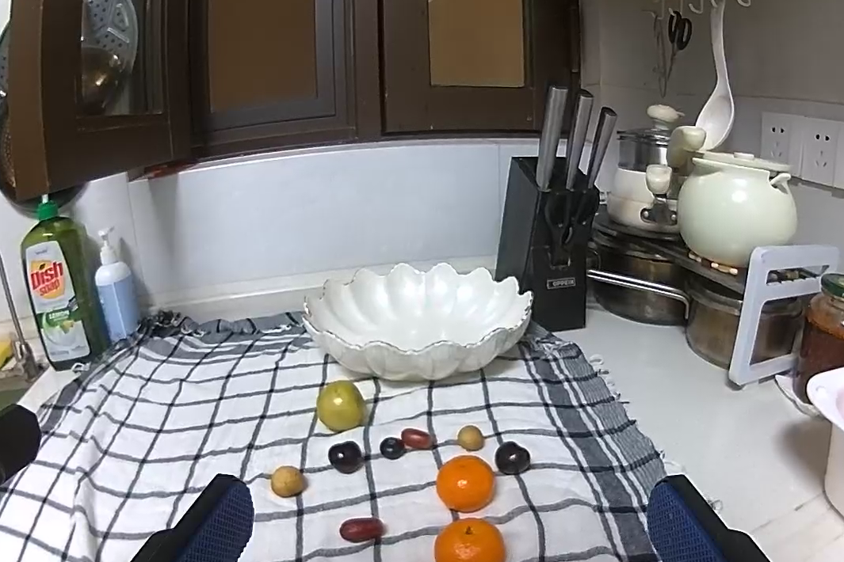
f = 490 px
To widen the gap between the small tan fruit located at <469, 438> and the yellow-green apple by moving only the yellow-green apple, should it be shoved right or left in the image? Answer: left
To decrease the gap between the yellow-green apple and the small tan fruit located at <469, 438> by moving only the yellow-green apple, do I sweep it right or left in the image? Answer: right
